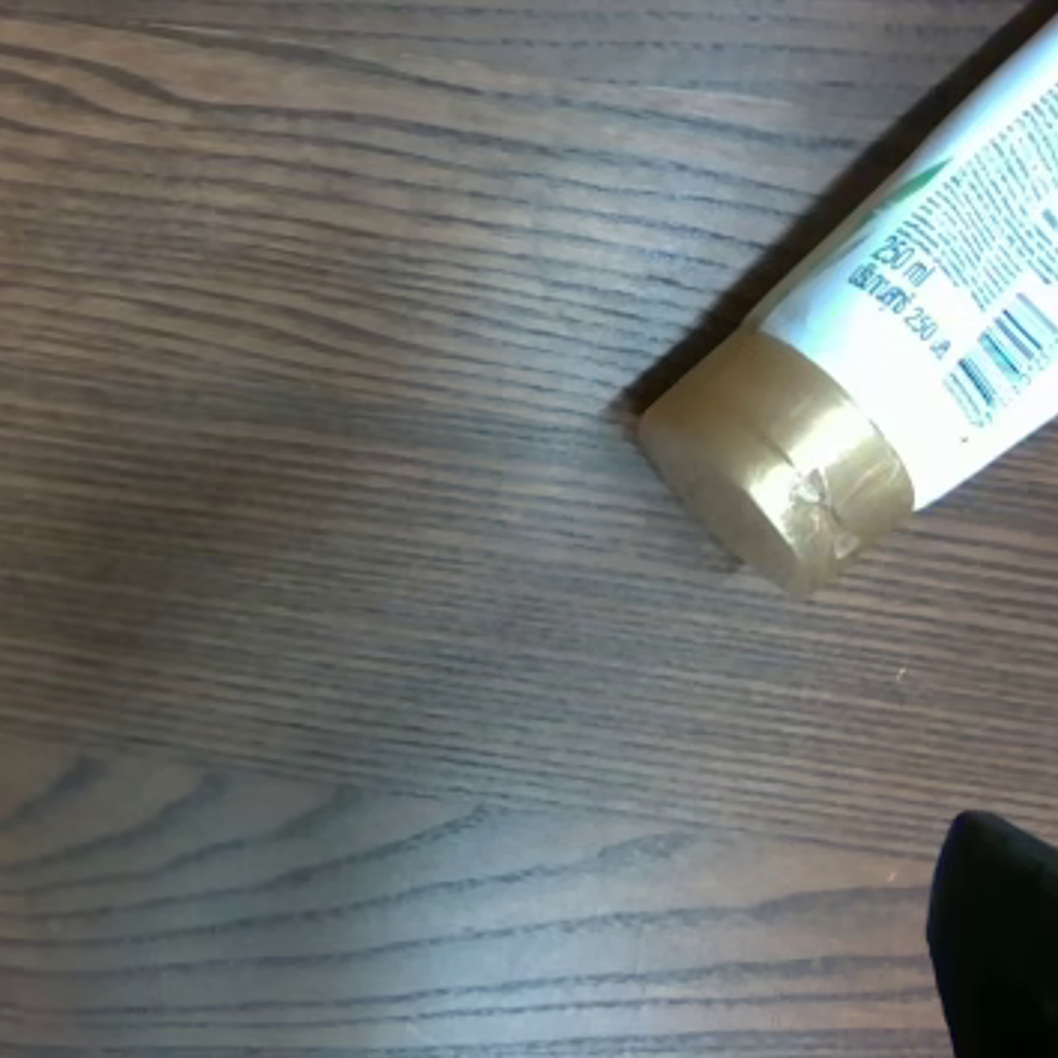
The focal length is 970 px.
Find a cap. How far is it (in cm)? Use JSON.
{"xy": [769, 449], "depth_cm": 17.2}
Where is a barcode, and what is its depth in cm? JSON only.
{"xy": [1020, 345], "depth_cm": 17.0}
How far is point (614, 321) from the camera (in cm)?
21.3
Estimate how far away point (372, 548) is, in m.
0.222
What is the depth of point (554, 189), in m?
0.209
